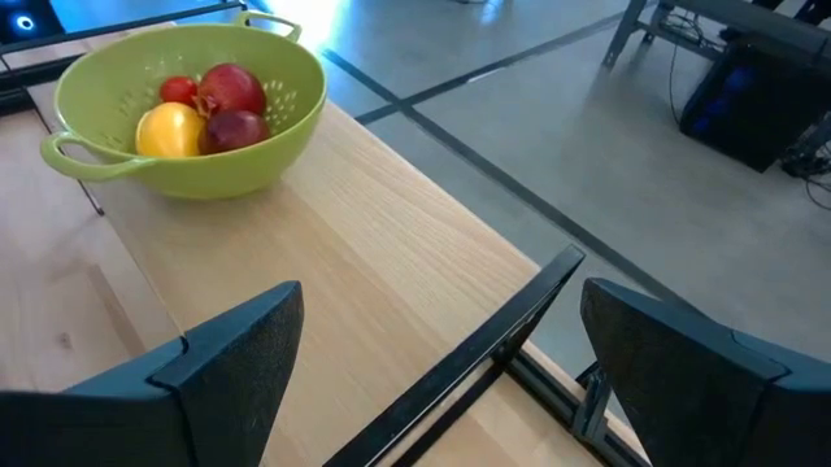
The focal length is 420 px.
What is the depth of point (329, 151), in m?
0.336
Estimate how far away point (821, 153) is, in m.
2.108
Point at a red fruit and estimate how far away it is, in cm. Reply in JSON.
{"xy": [229, 91], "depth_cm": 28.5}
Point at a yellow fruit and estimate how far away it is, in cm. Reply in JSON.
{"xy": [172, 123], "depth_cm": 26.9}
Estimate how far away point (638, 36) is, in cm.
302.6
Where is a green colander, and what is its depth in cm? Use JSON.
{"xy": [111, 82], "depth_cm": 27.0}
